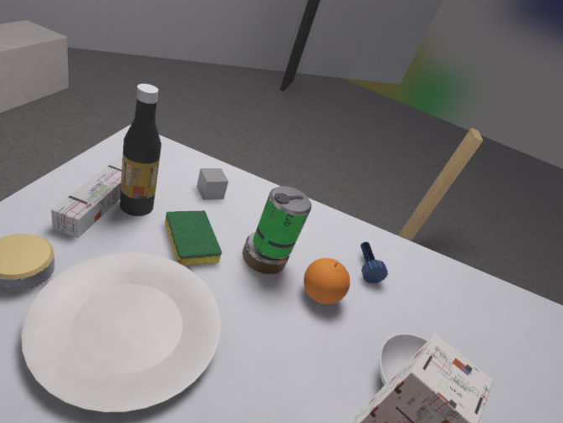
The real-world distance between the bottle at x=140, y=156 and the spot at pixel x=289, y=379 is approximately 41.4 cm.
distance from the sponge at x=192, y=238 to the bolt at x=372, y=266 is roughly 33.9 cm
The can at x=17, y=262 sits 49.4 cm from the camera.
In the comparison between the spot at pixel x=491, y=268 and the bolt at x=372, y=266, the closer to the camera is the bolt at x=372, y=266.
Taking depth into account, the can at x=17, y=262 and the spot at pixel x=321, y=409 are 45.6 cm apart.
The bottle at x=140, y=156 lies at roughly 60.6 cm from the camera.
